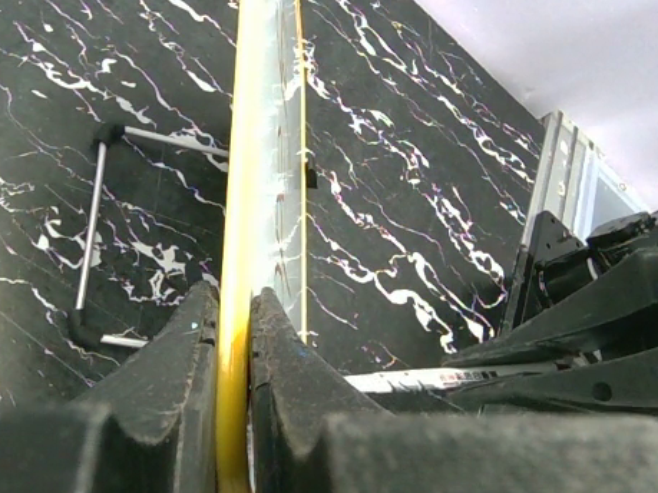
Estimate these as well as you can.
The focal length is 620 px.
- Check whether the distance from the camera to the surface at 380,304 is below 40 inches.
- yes
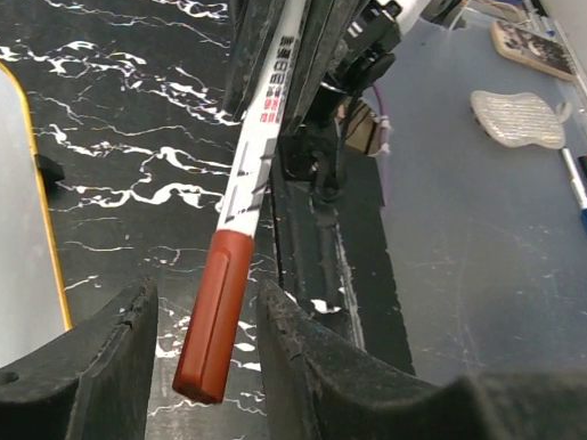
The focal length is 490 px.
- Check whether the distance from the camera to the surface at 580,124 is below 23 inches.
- no
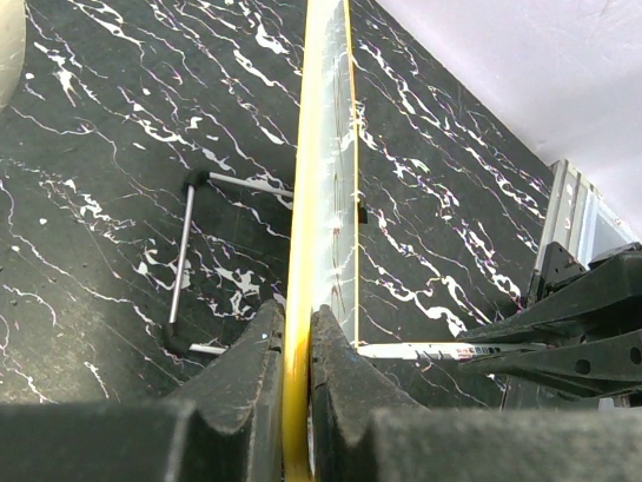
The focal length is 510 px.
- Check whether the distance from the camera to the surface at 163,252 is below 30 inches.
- yes
